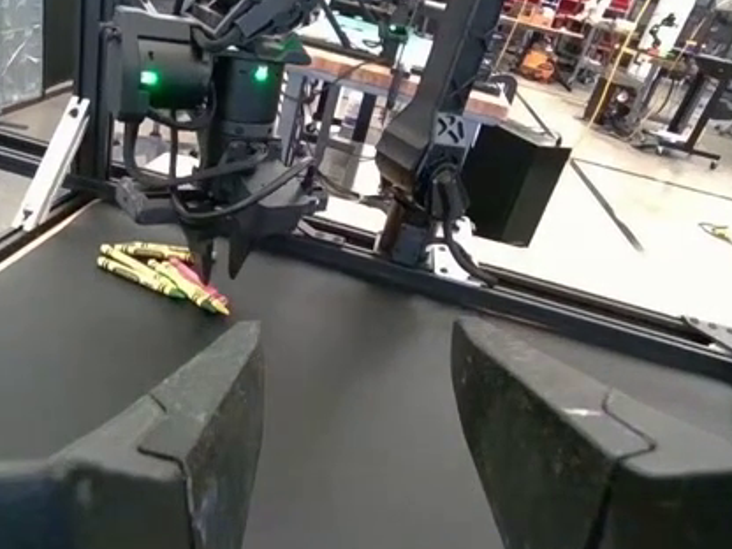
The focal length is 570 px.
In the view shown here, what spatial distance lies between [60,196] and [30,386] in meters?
0.290

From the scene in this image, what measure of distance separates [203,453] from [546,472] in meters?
0.043

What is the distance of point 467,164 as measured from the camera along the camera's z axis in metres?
2.882

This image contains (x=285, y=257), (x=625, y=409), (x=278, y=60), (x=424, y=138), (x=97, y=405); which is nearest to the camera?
(x=625, y=409)

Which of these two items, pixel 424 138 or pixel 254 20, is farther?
pixel 424 138

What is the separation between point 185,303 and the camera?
492 mm

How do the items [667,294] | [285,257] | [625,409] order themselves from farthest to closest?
[667,294] > [285,257] > [625,409]

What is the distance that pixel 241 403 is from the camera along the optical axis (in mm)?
83

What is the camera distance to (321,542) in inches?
13.09

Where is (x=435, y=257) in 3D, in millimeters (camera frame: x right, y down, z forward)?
(73, -19, 634)

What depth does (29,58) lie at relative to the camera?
2.788 m

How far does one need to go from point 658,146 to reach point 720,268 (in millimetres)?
2357

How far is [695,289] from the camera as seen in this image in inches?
121.89

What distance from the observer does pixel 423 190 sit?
0.582m

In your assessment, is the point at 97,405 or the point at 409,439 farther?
the point at 409,439

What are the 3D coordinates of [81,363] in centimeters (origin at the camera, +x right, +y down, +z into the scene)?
(-20.7, 6.5, 39.7)

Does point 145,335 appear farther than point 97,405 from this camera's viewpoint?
Yes

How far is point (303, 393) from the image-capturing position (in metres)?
0.436

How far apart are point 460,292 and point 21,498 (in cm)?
59.3

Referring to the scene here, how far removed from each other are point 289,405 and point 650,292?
9.388 ft

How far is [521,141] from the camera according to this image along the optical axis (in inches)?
104.55

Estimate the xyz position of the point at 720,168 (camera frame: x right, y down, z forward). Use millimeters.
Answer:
(3231, -985, 5577)

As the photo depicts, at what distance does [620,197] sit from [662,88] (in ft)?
5.353
